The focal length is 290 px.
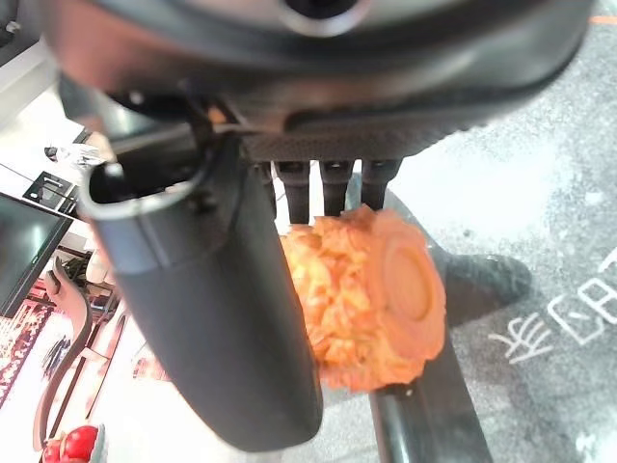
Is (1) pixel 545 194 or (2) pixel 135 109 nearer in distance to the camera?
(2) pixel 135 109

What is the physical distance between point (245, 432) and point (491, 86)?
0.091 metres

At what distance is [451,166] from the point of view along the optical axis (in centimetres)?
17.5

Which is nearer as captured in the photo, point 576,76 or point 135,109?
point 135,109

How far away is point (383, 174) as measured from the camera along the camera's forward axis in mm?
118

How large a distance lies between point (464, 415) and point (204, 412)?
106mm

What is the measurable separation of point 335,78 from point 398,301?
0.258ft

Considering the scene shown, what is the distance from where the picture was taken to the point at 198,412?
0.222 feet

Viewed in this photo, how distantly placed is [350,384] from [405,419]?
0.060 metres

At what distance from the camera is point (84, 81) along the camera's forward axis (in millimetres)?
45

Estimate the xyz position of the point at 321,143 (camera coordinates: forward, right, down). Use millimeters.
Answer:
(70, 4, -24)

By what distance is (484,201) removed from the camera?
14.9 cm

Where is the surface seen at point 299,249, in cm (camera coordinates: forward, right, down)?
(10.9, -0.2, 0.3)

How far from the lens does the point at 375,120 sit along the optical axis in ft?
0.173

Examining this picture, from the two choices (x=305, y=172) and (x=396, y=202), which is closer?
(x=305, y=172)

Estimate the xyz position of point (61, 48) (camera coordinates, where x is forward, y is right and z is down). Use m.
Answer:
(0.042, -0.035, -0.028)

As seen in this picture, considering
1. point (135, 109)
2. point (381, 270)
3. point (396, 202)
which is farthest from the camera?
point (396, 202)

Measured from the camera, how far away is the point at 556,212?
12.0 centimetres

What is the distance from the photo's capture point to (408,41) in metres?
0.041

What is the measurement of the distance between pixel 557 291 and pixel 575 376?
3.0 centimetres

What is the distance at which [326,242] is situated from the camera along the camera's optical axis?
10.8cm

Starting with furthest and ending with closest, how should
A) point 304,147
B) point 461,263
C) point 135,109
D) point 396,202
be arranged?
point 396,202
point 461,263
point 304,147
point 135,109
